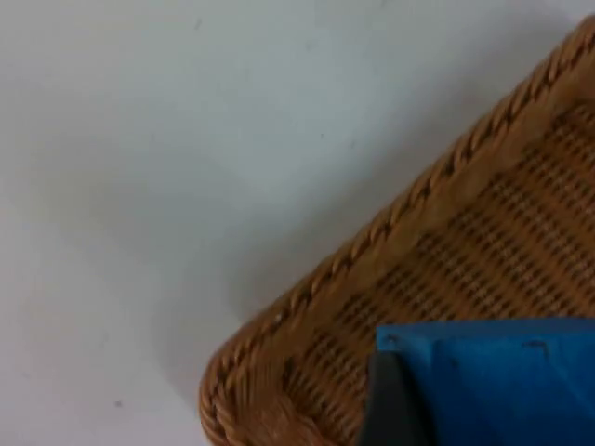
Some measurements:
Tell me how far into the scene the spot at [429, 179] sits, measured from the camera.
Somewhere near 252mm.
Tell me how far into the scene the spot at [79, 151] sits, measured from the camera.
Somewhere near 319mm.
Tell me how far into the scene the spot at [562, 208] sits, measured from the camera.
Somewhere near 304mm.
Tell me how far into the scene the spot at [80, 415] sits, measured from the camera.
Somewhere near 309mm.
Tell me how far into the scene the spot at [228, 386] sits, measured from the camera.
Somewhere near 245mm.
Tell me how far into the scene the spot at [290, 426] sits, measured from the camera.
Somewhere near 285mm.
